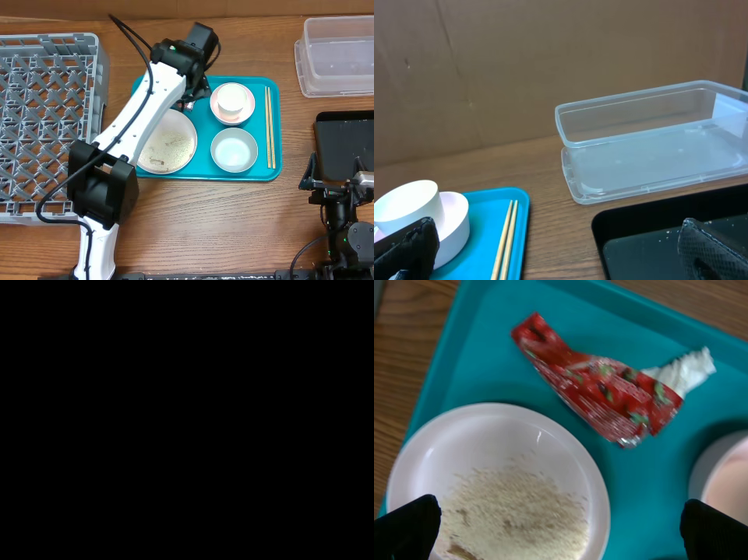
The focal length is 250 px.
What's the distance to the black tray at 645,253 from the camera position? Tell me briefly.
Measured from the camera, the black tray at 645,253 is 296 mm away.
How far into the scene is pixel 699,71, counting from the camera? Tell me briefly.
From the lens, pixel 699,71 is about 611 mm away.
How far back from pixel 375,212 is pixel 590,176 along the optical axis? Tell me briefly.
In this image, pixel 590,176 is behind pixel 375,212 by roughly 92 mm.
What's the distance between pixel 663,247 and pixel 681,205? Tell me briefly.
Taking depth into account, pixel 663,247 and pixel 681,205 are 56 mm apart.
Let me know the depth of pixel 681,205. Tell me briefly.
The distance between the lens and pixel 681,205 is 314 mm.
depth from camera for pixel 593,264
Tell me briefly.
The camera sees pixel 593,264 at a depth of 296 mm.
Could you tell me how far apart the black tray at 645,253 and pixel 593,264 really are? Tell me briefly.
The black tray at 645,253 and pixel 593,264 sit about 62 mm from each other.
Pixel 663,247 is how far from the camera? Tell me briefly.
From where the picture was taken, pixel 663,247 is about 299 mm away.
